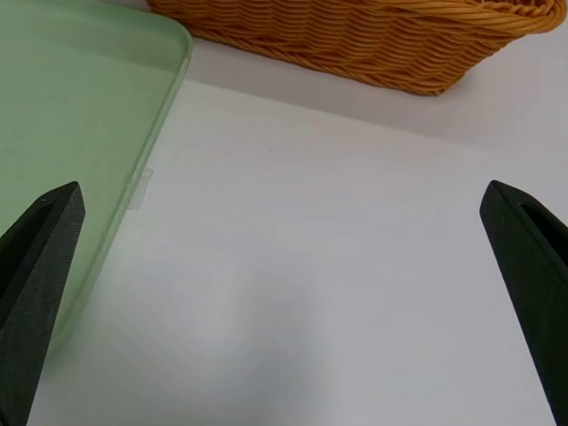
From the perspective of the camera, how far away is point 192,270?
0.27m

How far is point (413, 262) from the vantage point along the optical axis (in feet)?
0.96

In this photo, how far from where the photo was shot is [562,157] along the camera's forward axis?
14.60 inches

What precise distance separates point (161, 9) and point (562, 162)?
29.5 centimetres

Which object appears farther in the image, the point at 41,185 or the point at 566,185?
the point at 566,185

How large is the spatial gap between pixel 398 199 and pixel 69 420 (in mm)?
215

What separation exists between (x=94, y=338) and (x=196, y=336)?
0.05 meters

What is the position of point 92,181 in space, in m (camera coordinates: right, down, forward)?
(-0.109, -0.018, 0.284)

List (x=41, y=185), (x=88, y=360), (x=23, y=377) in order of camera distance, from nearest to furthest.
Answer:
(x=23, y=377) < (x=88, y=360) < (x=41, y=185)

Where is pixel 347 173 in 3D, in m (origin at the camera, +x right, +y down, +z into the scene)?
(0.038, -0.024, 0.325)

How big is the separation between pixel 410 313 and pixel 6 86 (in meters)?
0.28

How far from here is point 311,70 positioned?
0.38 meters

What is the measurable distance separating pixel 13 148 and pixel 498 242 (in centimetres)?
27.0

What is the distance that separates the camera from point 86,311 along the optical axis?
0.789 ft

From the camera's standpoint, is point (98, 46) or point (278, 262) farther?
point (98, 46)

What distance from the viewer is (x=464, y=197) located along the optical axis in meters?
0.33

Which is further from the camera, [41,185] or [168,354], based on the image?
[41,185]

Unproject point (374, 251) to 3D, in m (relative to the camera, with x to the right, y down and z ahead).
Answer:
(0.049, 0.021, 0.294)

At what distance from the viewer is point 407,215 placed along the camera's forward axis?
1.031 ft

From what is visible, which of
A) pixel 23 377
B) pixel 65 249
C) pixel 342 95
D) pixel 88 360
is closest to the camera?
pixel 23 377

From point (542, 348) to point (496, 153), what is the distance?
291 mm

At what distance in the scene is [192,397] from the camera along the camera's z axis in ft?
0.74

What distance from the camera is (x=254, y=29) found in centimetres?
35.8
